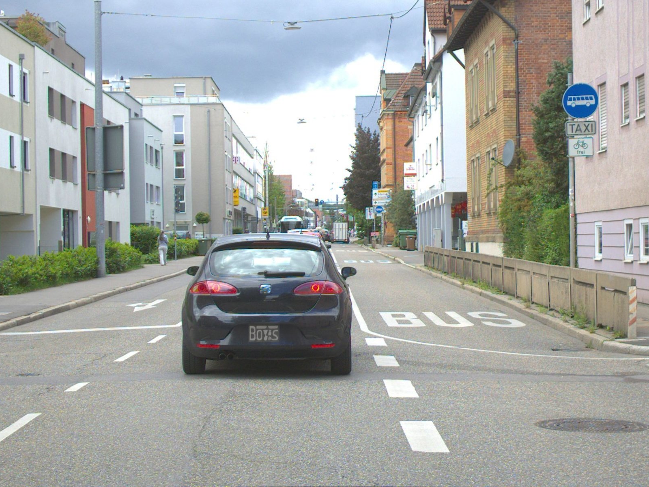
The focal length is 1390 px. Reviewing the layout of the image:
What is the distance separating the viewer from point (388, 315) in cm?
2547

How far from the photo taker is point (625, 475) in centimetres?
862

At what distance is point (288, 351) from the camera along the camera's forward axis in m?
13.1

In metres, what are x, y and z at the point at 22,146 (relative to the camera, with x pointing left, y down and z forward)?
(11.96, -3.82, 55.08)

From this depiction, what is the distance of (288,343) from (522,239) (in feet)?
94.3

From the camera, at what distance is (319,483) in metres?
8.37

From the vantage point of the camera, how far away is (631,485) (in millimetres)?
8326

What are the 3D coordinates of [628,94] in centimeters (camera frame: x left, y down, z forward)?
(-584, -284, 2666)

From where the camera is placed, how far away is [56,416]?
11345 mm

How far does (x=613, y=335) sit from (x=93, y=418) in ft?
32.3

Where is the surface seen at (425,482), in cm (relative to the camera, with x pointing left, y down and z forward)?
(-62, 145, 850)

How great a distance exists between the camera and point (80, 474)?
28.5 ft

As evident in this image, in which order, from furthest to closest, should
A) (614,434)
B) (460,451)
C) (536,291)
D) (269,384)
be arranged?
(536,291), (269,384), (614,434), (460,451)

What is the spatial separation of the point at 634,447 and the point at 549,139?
2763cm

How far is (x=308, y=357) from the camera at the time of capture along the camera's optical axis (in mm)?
13206

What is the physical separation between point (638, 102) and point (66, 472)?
63.6 feet

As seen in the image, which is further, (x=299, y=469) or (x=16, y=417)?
(x=16, y=417)

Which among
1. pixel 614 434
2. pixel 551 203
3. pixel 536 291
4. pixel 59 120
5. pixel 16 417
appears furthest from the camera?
pixel 59 120

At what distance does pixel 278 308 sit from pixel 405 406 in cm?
190

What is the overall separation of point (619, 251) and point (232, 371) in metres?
16.0

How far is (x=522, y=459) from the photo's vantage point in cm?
923

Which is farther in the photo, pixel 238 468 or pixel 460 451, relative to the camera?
pixel 460 451
